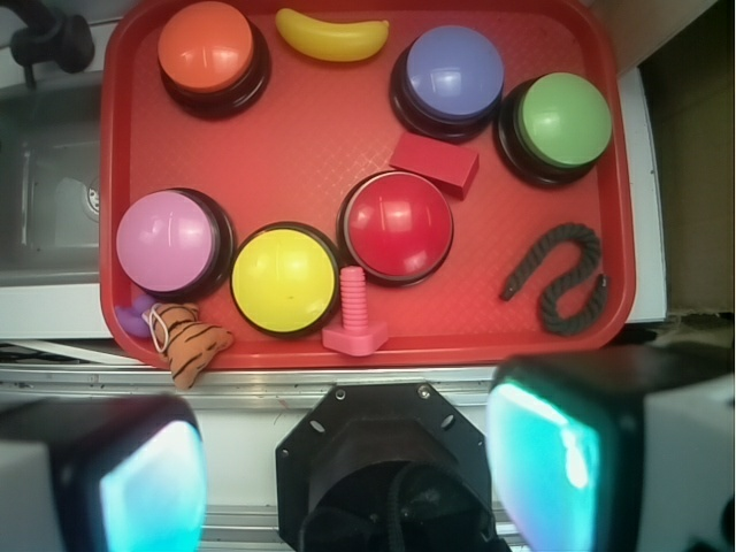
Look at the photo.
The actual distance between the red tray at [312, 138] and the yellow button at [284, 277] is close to 114 mm.
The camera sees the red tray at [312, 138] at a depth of 293 mm.
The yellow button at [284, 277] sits 262 mm from the camera.
